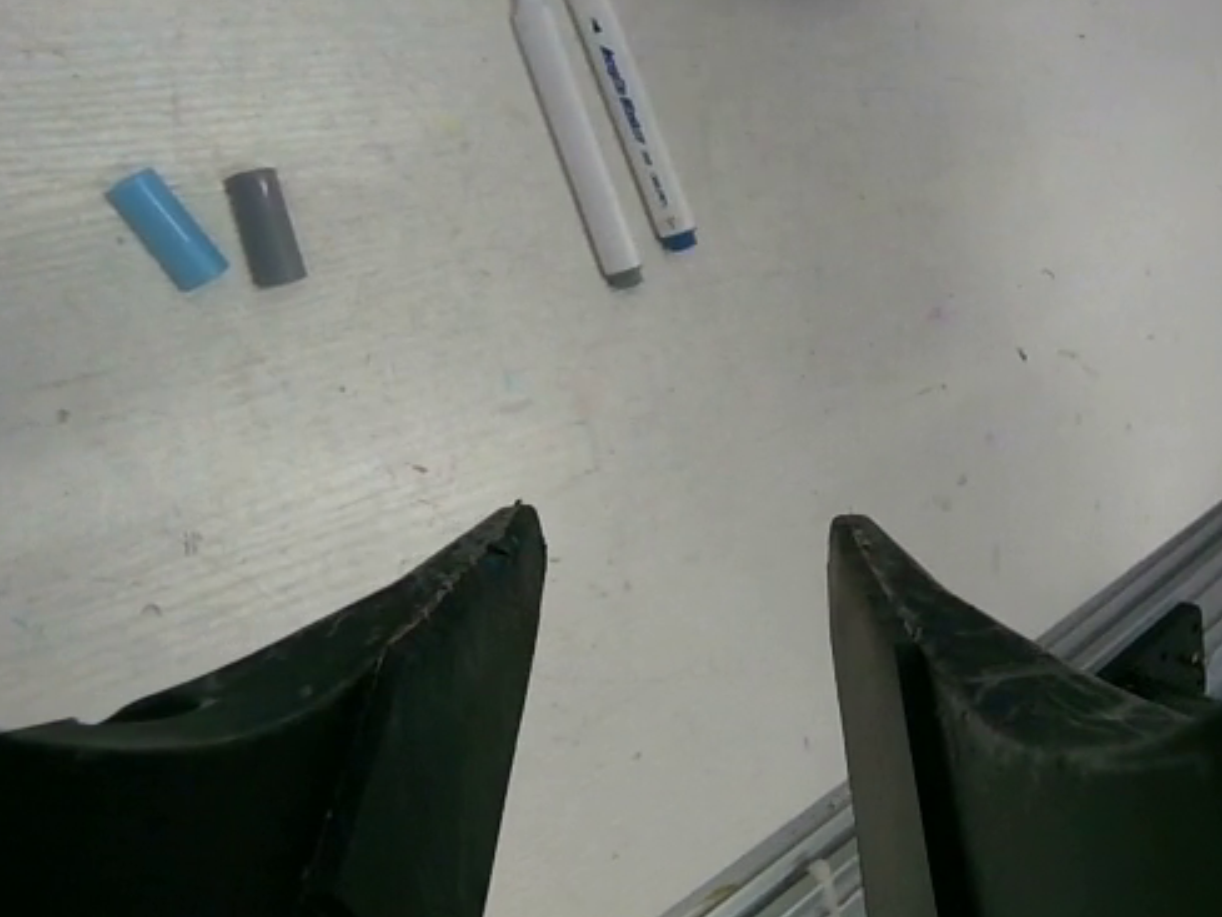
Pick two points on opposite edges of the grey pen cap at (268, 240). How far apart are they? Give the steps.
True size ≈ 3.0 cm
Edge pixels: (248, 172), (282, 284)
Size in pixels = √((282 − 248)² + (284 − 172)²) = 117 px
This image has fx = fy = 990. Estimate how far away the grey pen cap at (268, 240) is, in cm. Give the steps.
Distance from the camera = focal length × true size / size in pixels = 990 × 3.0 / 117 = 25.4 cm
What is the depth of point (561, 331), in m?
0.33
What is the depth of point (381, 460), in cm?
29.3
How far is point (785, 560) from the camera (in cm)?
40.1
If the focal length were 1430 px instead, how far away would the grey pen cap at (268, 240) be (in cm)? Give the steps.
Distance from the camera = focal length × true size / size in pixels = 1430 × 3.0 / 117 = 36.7 cm
